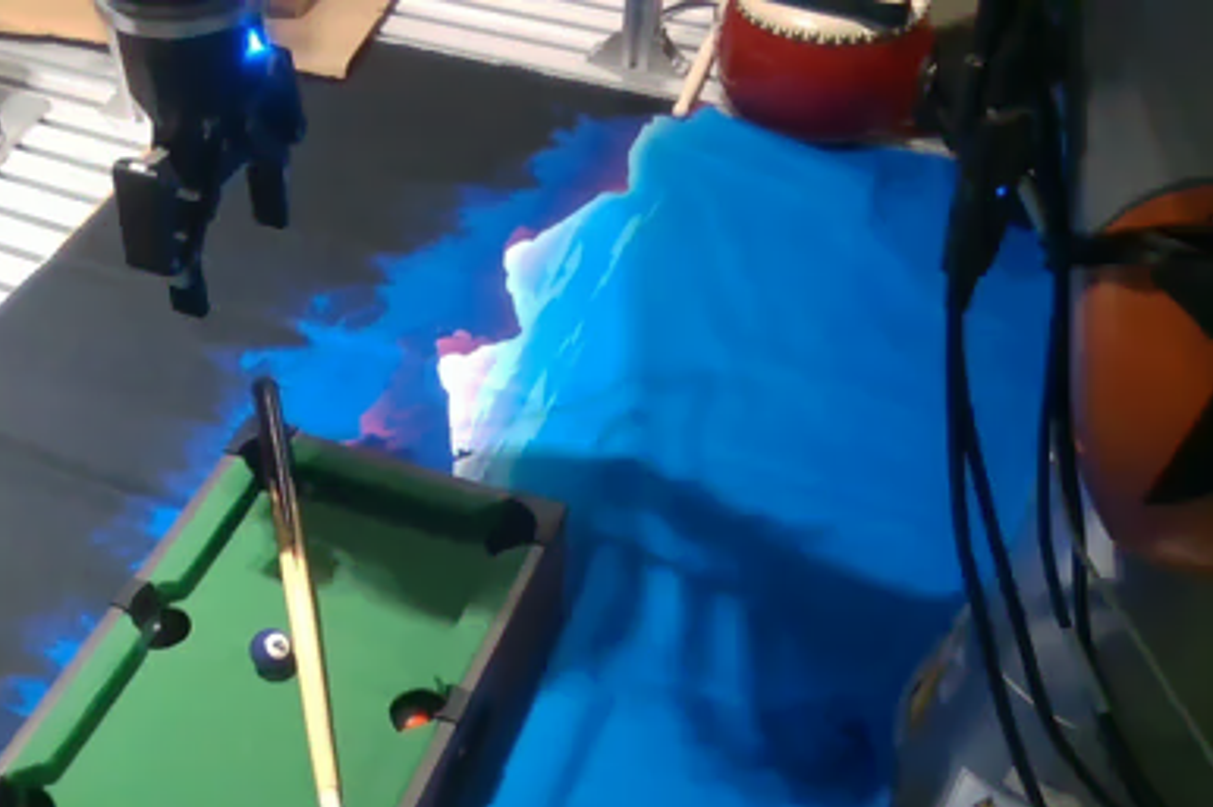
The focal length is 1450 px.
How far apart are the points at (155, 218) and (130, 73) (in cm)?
7.1
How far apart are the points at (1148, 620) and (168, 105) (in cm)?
50.0
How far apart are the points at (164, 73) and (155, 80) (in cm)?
0.7
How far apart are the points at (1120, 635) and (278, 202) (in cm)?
50.3
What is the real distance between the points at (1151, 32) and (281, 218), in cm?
50.3
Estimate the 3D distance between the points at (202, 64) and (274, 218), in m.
0.158
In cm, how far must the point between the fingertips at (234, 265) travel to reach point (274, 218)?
4.3
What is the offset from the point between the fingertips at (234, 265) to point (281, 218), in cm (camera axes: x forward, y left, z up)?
1.7, -2.5, 3.1
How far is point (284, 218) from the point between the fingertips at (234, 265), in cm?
4.4
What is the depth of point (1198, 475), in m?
0.488
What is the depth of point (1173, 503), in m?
0.498
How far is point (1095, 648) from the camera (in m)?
0.656
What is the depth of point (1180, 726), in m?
0.642
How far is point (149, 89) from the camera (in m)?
0.714
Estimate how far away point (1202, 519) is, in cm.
49.4
